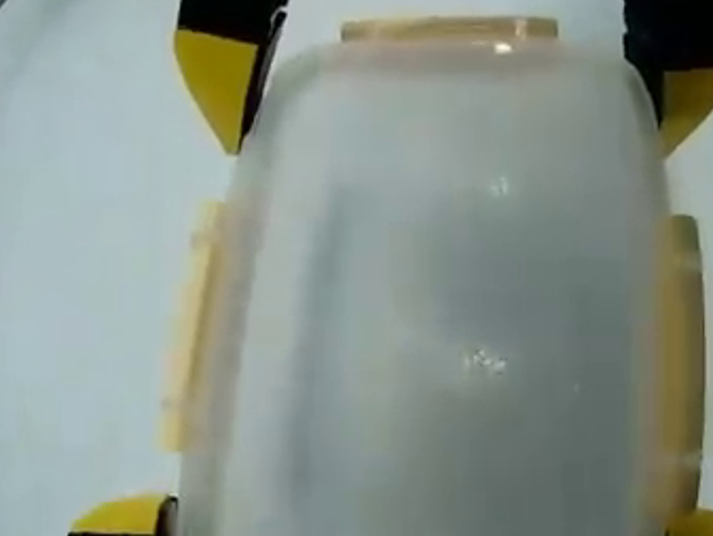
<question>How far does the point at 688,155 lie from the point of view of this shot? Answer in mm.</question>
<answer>The point at 688,155 sits about 154 millimeters away.</answer>
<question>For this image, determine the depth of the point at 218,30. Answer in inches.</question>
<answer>Close to 3.5 inches.</answer>
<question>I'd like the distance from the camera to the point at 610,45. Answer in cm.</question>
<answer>Roughly 18.3 centimeters from the viewpoint.</answer>
